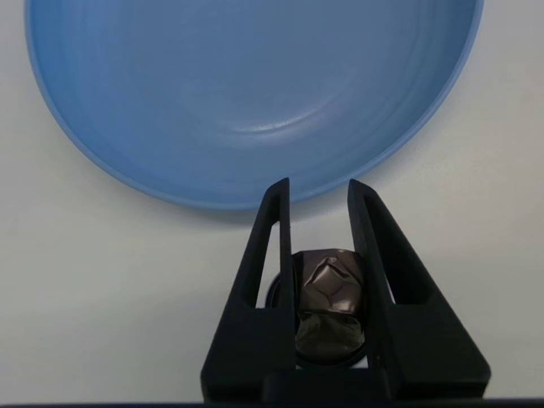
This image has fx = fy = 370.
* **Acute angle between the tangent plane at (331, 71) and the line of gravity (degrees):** 89
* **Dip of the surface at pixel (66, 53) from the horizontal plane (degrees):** 52
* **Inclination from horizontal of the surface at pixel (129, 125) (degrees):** 25
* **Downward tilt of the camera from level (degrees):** 77
